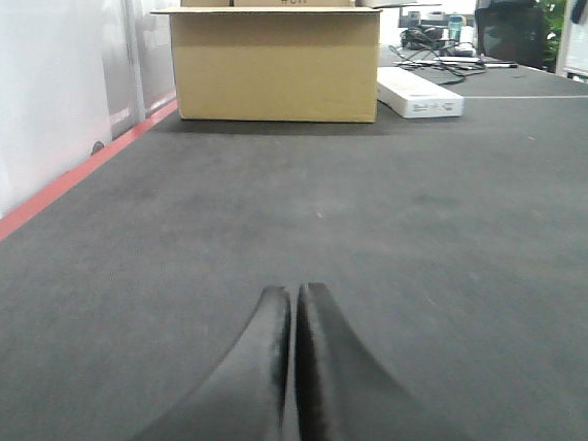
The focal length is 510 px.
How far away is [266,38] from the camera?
1.065m

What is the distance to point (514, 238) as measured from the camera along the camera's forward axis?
583 mm

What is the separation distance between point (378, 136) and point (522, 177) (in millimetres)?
320

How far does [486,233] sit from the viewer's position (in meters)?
0.595

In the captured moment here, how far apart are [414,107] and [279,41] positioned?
0.346m

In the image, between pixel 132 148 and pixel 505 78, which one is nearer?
pixel 132 148

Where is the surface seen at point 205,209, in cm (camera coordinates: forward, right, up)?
(66.8, -11.6, 1.4)

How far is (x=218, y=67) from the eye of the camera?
3.618ft

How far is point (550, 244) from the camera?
1.863 ft

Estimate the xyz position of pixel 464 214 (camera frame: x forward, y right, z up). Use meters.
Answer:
(0.645, 0.216, 0.007)

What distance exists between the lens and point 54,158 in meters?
0.823

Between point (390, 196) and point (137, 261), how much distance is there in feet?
1.159

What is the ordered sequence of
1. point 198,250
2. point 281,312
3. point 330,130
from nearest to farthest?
point 281,312
point 198,250
point 330,130

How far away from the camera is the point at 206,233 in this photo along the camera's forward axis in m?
0.602

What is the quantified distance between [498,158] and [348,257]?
466mm

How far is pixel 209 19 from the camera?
3.468ft

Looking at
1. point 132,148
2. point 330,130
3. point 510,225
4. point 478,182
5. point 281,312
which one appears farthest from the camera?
point 330,130

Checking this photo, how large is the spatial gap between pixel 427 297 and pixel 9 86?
0.622m

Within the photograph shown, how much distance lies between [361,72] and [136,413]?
89.7 centimetres

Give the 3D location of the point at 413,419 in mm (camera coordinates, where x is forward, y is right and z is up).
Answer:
(69, 16, -26)

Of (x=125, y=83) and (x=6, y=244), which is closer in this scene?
(x=6, y=244)

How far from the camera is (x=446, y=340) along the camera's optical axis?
416 mm

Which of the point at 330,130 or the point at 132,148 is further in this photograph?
the point at 330,130
